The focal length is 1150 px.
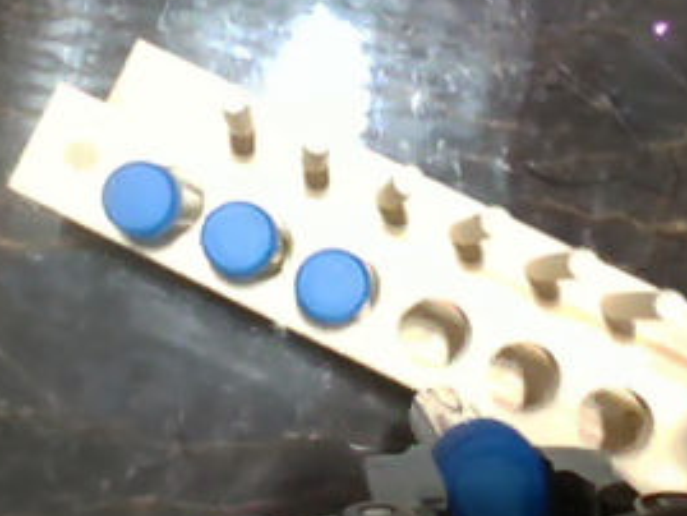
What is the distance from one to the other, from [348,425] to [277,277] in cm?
10.5

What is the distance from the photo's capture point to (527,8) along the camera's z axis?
0.418 meters

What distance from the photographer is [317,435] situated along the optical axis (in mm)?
416

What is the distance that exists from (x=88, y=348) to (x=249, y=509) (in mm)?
82

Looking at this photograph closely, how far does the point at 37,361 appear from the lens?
1.351 feet

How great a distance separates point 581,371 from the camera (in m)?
0.337

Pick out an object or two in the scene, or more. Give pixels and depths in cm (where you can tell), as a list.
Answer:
- test tube (491, 476)
- wooden rack (343, 192): 40.4 cm

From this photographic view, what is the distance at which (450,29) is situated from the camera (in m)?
0.417

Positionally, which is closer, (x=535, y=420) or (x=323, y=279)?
(x=323, y=279)

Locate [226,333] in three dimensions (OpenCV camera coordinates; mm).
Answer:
(-42, 27, 415)

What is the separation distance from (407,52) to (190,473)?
17.0 centimetres

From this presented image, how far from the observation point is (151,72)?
408 mm

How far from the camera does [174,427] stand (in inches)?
16.31

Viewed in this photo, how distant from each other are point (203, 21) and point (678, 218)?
0.185 meters

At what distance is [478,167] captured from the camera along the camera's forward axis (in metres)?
0.418

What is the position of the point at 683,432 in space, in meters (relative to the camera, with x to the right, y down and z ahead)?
(0.096, 0.050, 0.337)

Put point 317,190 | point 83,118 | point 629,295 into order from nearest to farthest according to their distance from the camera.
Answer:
point 83,118
point 629,295
point 317,190

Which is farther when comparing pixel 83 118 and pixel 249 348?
pixel 249 348
